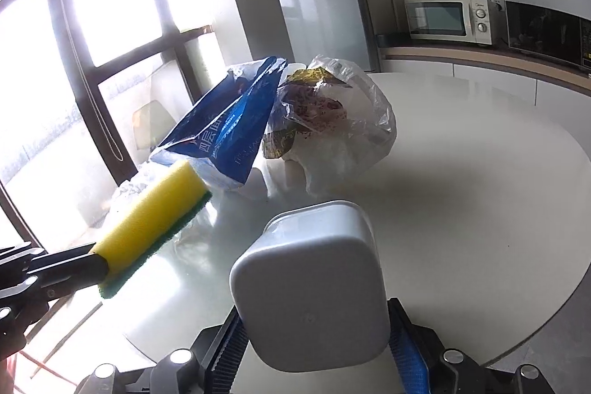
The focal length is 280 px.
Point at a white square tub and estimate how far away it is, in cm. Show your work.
Pixel: (312, 293)
Edge pixels: (236, 309), (382, 274)
Apparent size = √((382 − 236)² + (309 − 274)²) = 150 px
Physical size ≈ 5.4 cm
Depth = focal length × physical size / apparent size = 280 × 5.4 / 150 = 10.1 cm
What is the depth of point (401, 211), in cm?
21.7
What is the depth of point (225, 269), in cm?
21.0
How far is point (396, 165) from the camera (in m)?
0.27
